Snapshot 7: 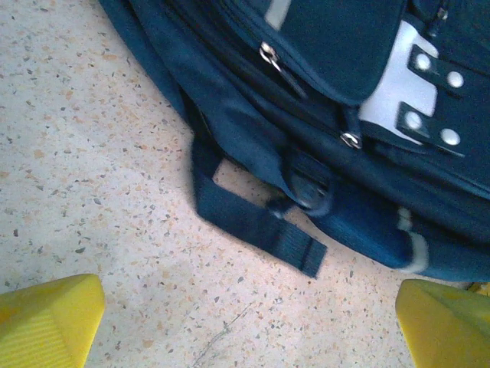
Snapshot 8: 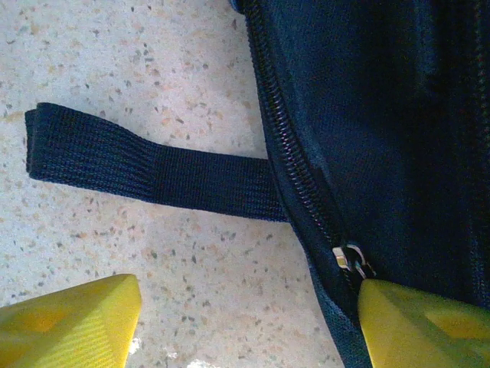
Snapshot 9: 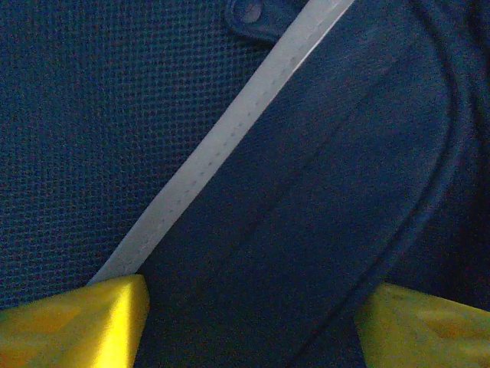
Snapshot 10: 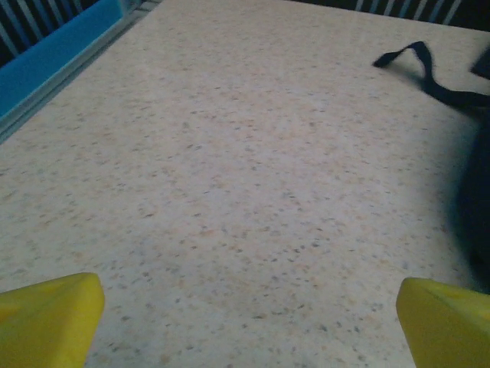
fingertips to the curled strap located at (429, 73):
29.3 cm
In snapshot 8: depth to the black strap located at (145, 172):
12.2 cm
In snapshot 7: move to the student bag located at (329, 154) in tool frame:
Right 5.2 cm, up 0.1 cm, forward 11.7 cm
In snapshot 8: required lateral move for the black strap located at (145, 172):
Left
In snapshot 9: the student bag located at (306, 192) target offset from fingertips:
Right 1.7 cm, up 3.0 cm, forward 1.2 cm
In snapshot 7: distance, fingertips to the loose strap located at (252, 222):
9.7 cm
